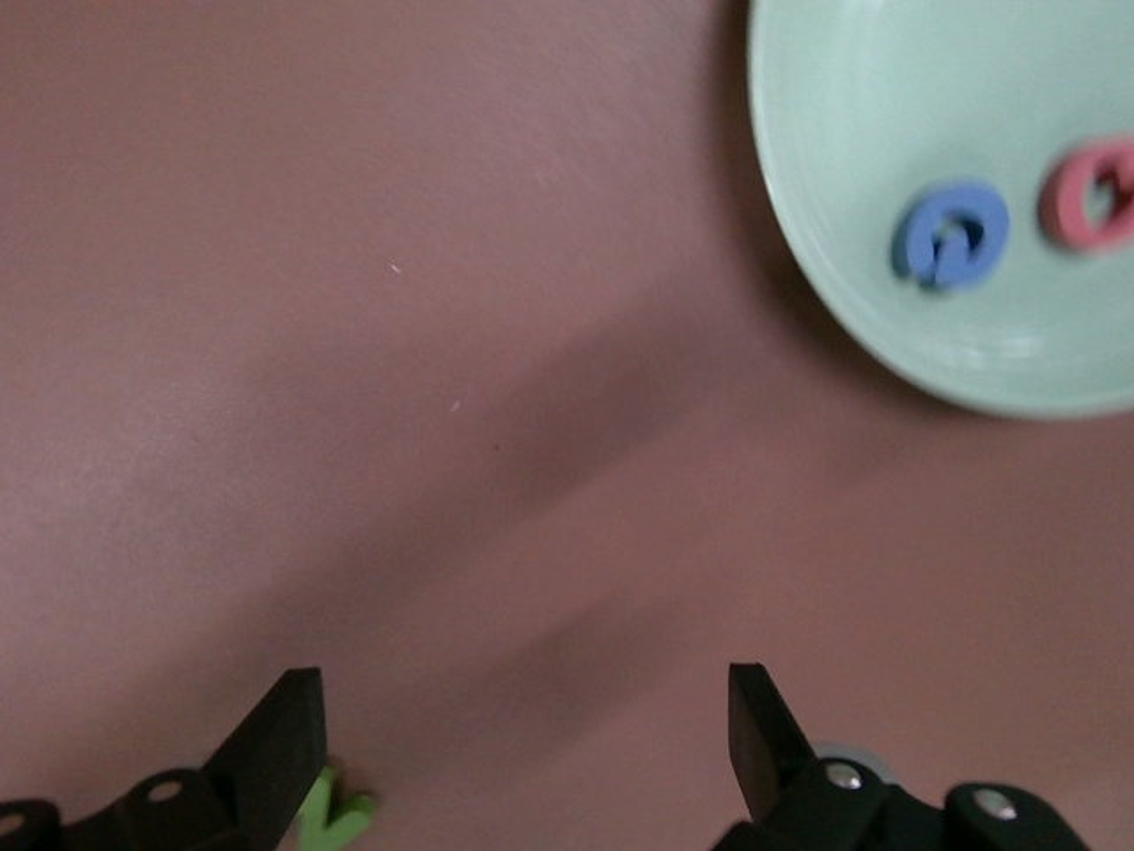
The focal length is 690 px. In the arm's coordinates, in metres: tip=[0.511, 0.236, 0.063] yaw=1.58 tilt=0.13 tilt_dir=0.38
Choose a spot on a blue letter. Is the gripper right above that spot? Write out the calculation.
Blue letter: pixel (950, 238)
Spot straight below the gripper: (527, 559)
Offset right in the image ≈ 0.130 m
Offset up in the image ≈ 0.104 m
Image right, in the arm's axes = (cos(yaw), sin(yaw)) = (cos(1.58), sin(1.58)) = (-0.009, 1.000)
Image up, in the arm's axes = (-sin(yaw), cos(yaw)) = (-1.000, -0.009)
Move = offset right * image right + offset up * image up = 0.130 * (-0.009, 1.000) + 0.104 * (-1.000, -0.009) = (-0.105, 0.129) m
New position = tip + move = (0.511, 0.236) + (-0.105, 0.129) = (0.406, 0.365) m
Length of the move = sqrt((-0.105)^2 + 0.129^2) = 0.166 m
Lined up (within 0.02 m)? 0.166 >= 0.02, so no
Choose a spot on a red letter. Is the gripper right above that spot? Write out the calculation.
Red letter: pixel (1092, 197)
Spot straight below the gripper: (527, 559)
Offset right in the image ≈ 0.176 m
Offset up in the image ≈ 0.115 m
Image right, in the arm's axes = (cos(yaw), sin(yaw)) = (cos(1.58), sin(1.58)) = (-0.009, 1.000)
Image up, in the arm's axes = (-sin(yaw), cos(yaw)) = (-1.000, -0.009)
Move = offset right * image right + offset up * image up = 0.176 * (-0.009, 1.000) + 0.115 * (-1.000, -0.009) = (-0.117, 0.175) m
New position = tip + move = (0.511, 0.236) + (-0.117, 0.175) = (0.394, 0.411) m
Length of the move = sqrt((-0.117)^2 + 0.175^2) = 0.211 m
Lined up (within 0.02 m)? 0.211 >= 0.02, so no
